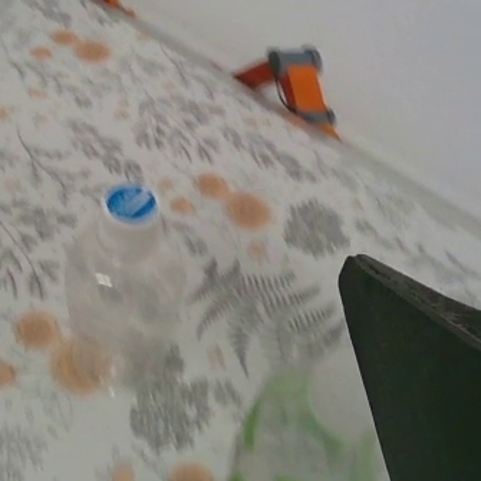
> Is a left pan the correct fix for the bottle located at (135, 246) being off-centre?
yes
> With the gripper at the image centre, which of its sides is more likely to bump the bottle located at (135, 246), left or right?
left
